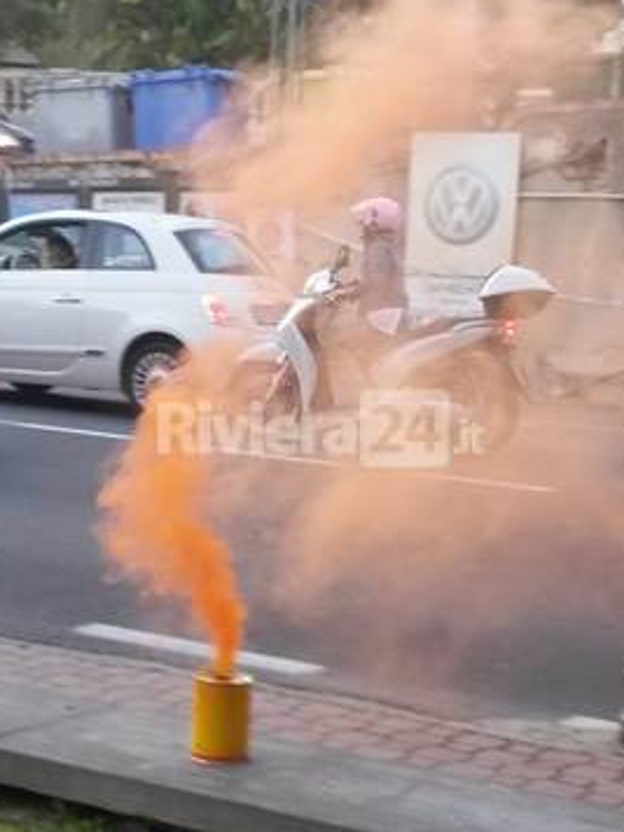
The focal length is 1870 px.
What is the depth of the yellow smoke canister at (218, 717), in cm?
509.8
